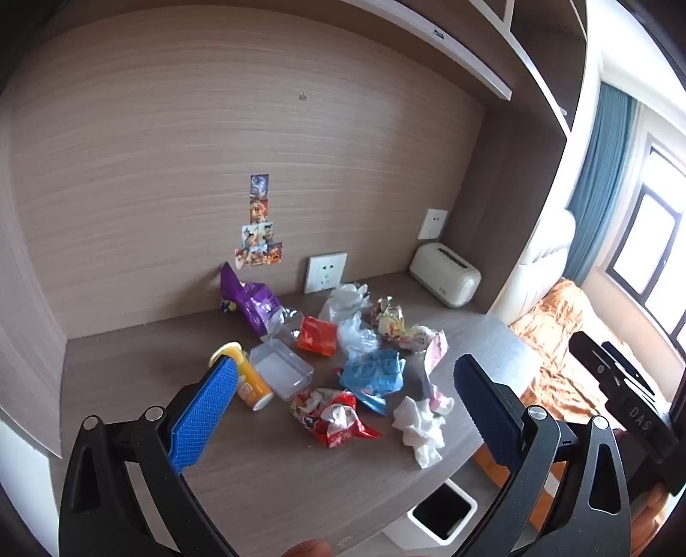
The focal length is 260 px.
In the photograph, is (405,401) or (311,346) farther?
(311,346)

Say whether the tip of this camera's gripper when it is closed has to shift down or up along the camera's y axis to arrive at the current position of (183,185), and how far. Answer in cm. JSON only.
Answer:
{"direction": "up", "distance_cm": 17.3}

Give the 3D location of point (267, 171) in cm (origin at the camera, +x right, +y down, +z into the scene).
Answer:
(-11.2, -17.1, 35.3)

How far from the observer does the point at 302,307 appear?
1.675 feet

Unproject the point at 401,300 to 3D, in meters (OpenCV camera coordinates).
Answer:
(0.134, 0.032, 0.598)

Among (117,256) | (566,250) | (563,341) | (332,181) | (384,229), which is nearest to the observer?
(117,256)

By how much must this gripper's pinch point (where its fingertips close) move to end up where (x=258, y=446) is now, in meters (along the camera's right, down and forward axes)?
(-0.107, 0.168, 0.148)

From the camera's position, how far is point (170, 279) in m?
0.362

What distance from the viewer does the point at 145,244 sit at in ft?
0.996

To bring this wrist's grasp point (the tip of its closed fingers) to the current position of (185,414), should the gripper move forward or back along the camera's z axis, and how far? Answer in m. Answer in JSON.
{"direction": "back", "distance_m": 0.064}

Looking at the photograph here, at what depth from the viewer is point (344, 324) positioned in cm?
42.3

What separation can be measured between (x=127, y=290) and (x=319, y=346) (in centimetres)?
33.2

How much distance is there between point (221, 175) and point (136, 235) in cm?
15.4

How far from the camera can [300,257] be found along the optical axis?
0.491 meters

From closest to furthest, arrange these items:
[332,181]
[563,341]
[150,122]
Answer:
[150,122] < [332,181] < [563,341]

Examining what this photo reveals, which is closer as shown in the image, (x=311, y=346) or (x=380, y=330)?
(x=311, y=346)

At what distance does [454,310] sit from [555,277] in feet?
4.802

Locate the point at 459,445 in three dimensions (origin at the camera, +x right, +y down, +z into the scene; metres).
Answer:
(0.178, 0.244, 0.324)

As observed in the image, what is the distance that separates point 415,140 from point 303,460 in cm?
57.4

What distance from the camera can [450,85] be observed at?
39.8 cm

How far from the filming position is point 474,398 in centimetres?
8.5

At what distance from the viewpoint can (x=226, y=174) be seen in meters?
0.320

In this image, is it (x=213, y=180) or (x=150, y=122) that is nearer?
(x=150, y=122)

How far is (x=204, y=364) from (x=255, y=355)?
8.6 centimetres

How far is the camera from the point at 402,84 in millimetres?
357

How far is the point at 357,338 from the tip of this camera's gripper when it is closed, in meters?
0.288

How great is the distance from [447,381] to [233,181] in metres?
0.482
